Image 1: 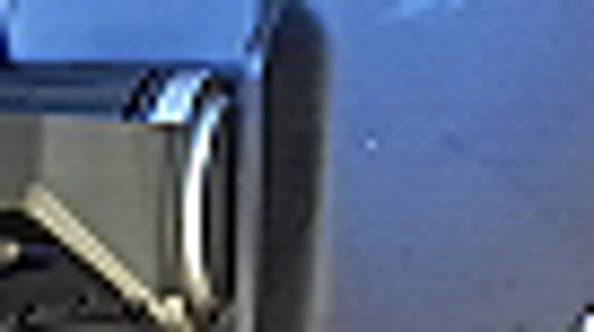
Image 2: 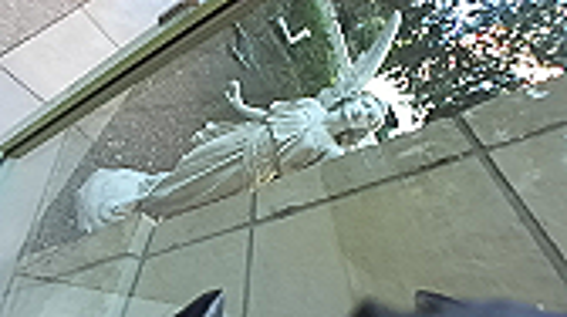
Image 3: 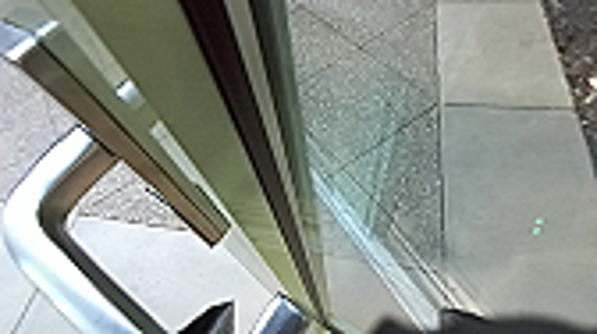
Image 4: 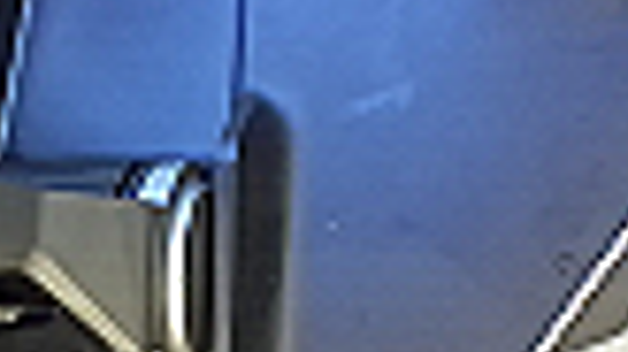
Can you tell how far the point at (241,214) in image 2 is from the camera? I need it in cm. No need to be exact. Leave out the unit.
68
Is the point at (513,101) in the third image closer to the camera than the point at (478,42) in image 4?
no
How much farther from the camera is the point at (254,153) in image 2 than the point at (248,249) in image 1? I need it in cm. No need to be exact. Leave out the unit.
49
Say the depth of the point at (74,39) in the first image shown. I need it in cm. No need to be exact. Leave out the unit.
47
